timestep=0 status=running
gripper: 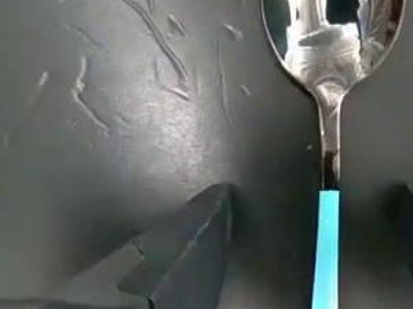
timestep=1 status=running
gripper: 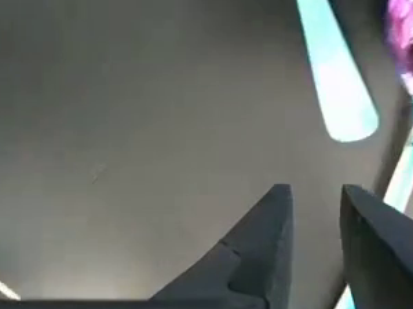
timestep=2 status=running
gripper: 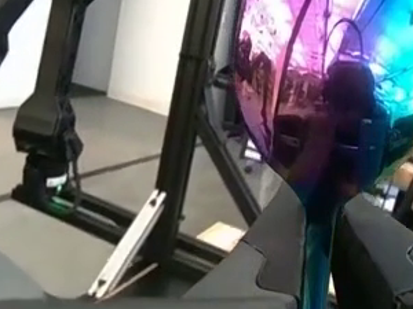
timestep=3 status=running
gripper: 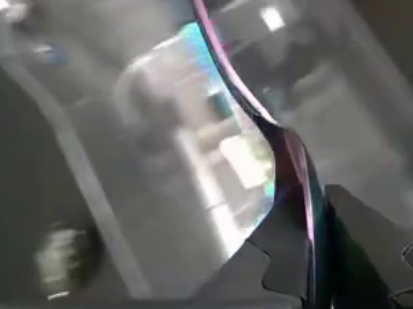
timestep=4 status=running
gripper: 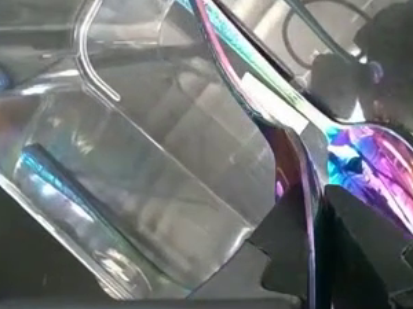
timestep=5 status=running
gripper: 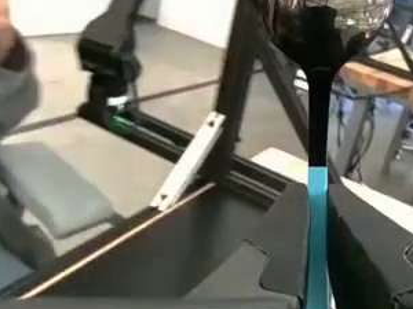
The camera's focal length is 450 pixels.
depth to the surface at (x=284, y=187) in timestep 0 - 10.9cm
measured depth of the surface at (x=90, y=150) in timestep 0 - 11.6cm
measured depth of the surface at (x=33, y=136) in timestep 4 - 28.5cm
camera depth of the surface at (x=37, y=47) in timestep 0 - 11.7cm
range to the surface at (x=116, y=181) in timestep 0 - 11.5cm
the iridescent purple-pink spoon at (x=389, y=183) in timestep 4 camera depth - 17.9cm
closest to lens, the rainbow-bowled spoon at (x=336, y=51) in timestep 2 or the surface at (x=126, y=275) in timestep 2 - the rainbow-bowled spoon at (x=336, y=51) in timestep 2
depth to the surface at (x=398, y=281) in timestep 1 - 6.6cm
